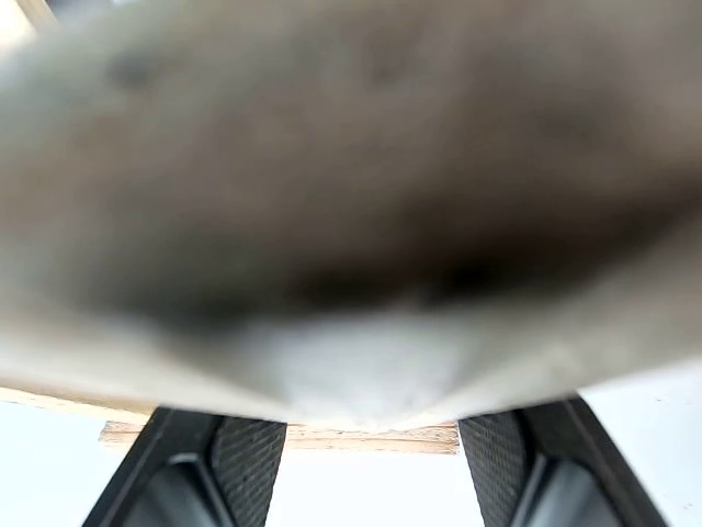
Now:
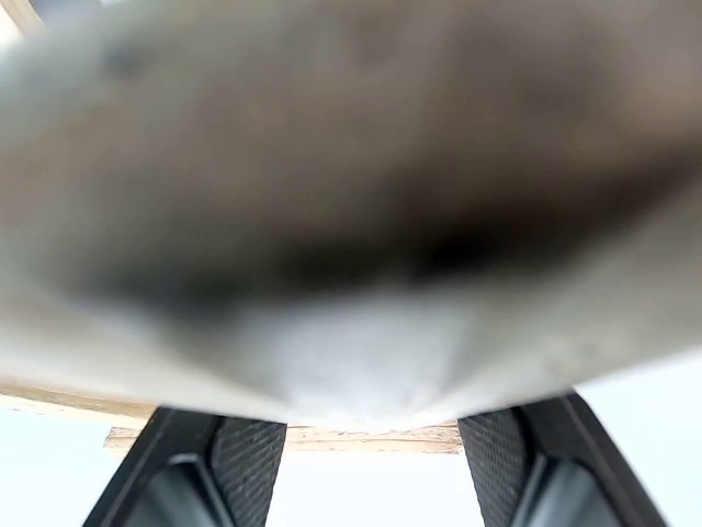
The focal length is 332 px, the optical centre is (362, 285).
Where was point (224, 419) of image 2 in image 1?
on the gripper
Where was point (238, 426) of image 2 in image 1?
on the gripper
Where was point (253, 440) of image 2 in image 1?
on the gripper
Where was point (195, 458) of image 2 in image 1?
on the gripper
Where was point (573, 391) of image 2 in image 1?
on the gripper
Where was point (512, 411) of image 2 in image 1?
on the gripper
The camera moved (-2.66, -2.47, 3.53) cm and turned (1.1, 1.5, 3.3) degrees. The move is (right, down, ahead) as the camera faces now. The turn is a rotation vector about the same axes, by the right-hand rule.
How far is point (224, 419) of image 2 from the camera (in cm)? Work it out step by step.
Same point in image 1: it moves with the camera, so can't triangulate
Depth by eye ≈ 6.0 cm
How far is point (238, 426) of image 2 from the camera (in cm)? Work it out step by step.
Same point in image 1: it moves with the camera, so can't triangulate
Depth by eye ≈ 6.5 cm
